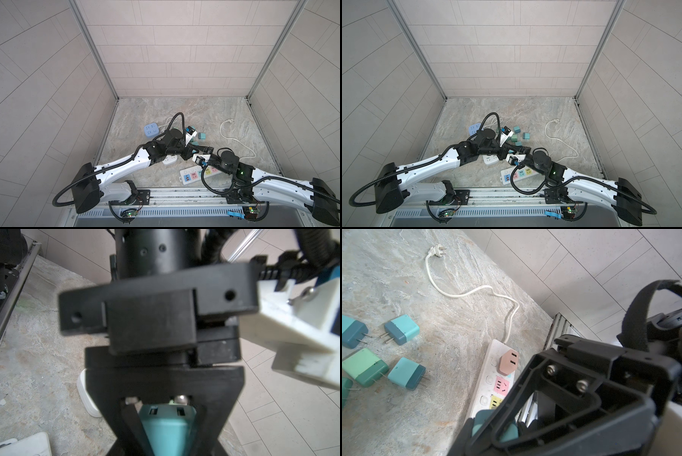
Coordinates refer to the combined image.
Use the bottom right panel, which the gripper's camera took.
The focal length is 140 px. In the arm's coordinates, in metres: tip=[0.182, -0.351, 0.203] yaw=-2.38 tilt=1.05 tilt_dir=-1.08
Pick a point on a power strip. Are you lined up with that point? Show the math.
Power strip: pixel (487, 370)
Spot straight below the gripper: (491, 426)
Error right in the image ~ 0.069 m, after correcting for the viewing angle (in raw pixels, the point is left of the landing spot)
Error up in the image ~ 0.107 m
Image right, in the arm's axes = (cos(yaw), sin(yaw)) = (cos(-2.38), sin(-2.38)) = (-0.724, -0.690)
Image up, in the arm's axes = (-sin(yaw), cos(yaw)) = (0.690, -0.724)
Move = error right * image right + error up * image up = 0.069 * (-0.724, -0.690) + 0.107 * (0.690, -0.724) = (0.024, -0.125) m
Goal = tip + move = (0.182, -0.351) + (0.024, -0.125) = (0.206, -0.476) m
Length of the move = sqrt(0.024**2 + (-0.125)**2) = 0.127 m
Lined up (within 0.02 m)? 0.127 >= 0.02, so no
